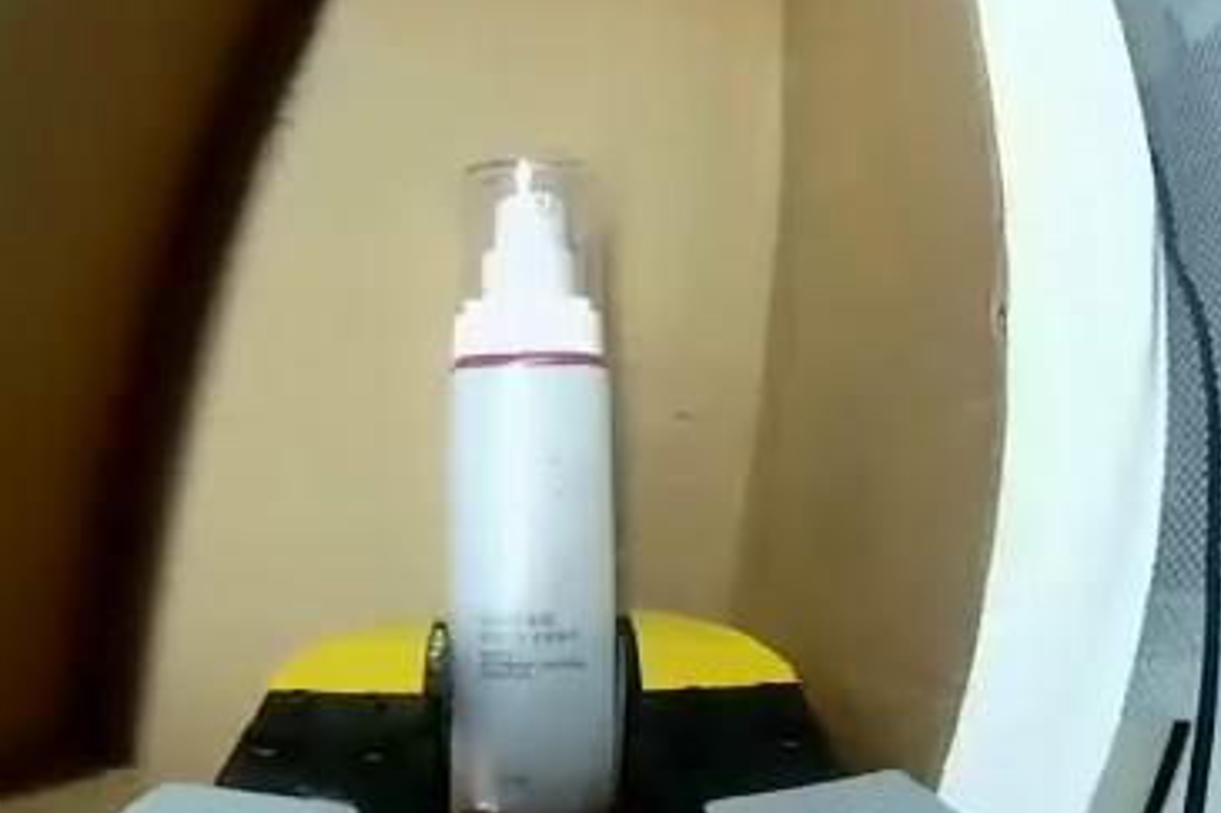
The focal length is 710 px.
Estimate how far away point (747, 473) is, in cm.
14.9
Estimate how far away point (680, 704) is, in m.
0.08
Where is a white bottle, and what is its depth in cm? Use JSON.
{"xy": [536, 700], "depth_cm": 10.1}
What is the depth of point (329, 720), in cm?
7.6
